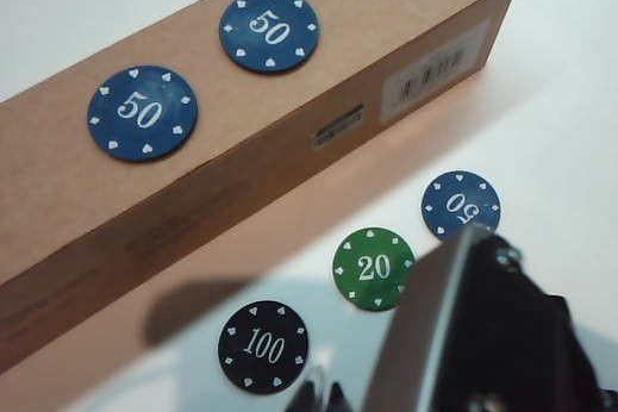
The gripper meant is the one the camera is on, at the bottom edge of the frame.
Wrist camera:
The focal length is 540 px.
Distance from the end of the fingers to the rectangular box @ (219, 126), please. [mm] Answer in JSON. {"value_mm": 132}
